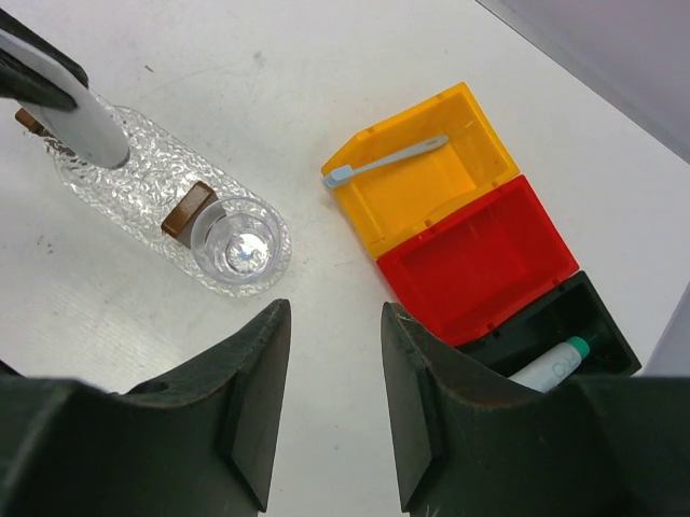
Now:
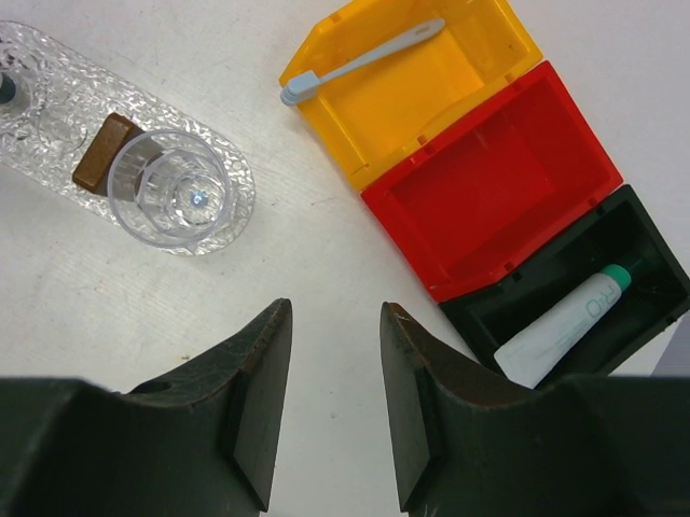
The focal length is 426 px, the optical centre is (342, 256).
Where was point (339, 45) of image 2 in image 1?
[370, 149]
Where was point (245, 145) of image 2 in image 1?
[287, 214]
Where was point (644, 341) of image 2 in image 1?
hidden
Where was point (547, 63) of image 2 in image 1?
[522, 176]
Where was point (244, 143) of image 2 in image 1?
[286, 213]
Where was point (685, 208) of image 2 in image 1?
[633, 296]
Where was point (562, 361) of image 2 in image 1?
hidden
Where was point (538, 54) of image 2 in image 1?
[516, 169]
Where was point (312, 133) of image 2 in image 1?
[340, 210]
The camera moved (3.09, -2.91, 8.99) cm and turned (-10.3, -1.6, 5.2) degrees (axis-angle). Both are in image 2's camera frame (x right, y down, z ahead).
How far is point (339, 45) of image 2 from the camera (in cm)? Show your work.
In image 1: (370, 149)
Lens distortion: small
Without the rotation = (370, 149) rotated by (10.3, 1.6, -5.2) degrees = (370, 60)
Disparity in x = 370 - 339 = 31 px
Pixels from centre = 370 - 342 = 28 px
Depth = (focal length × move right - pixels from centre × move ahead) / disparity = (426 × 3.09 - 28 × 8.99) / 31 = (1316.34 - 251.72) / 31 = 1064.62 / 31 = 34.3 cm
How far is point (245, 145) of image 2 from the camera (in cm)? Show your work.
In image 1: (287, 214)
Lens distortion: small
Without the rotation = (287, 214) rotated by (10.3, 1.6, -5.2) degrees = (290, 140)
Disparity in x = 290 - 245 = 45 px
Pixels from centre = 290 - 342 = -52 px
Depth = (focal length × move right - pixels from centre × move ahead) / disparity = (426 × 3.09 - (-52) × 8.99) / 45 = (1316.34 - (-467.48)) / 45 = 1783.82 / 45 = 39.6 cm
